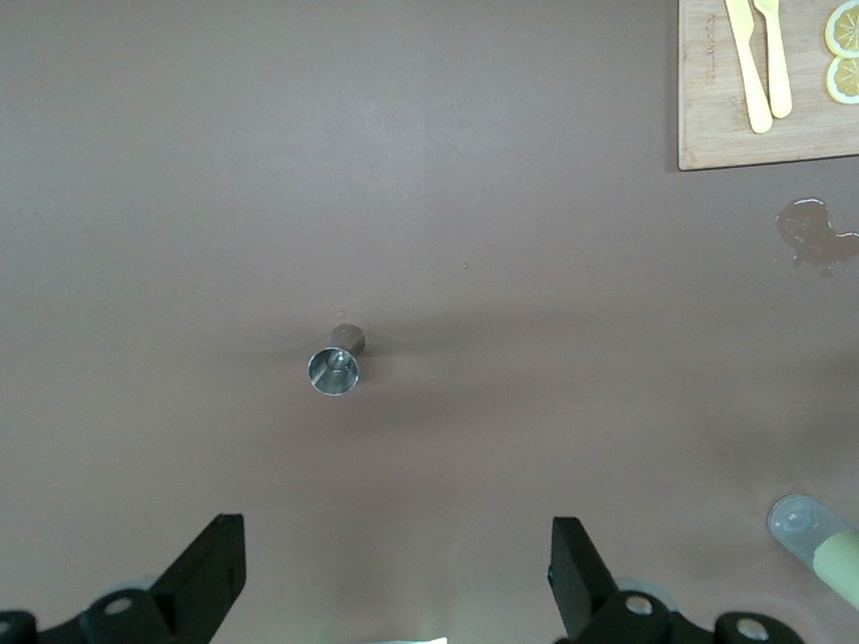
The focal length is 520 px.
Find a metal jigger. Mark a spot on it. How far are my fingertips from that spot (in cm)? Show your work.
Where the fingertips would meet: at (401, 524), depth ≈ 16.4 cm
Metal jigger: at (332, 369), depth ≈ 50.7 cm
Forward = object depth - fingertip depth = 50.7 - 16.4 = 34.3 cm
Right of the fingertips ≈ -8.9 cm
Down from the fingertips ≈ -2.1 cm
Distance = sqrt(forward^2 + right^2 + down^2) = sqrt(34.3^2 + (-8.9)^2 + (-2.1)^2) = 35.5 cm
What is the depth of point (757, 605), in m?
0.716
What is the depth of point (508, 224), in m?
0.584
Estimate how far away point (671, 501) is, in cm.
67.3
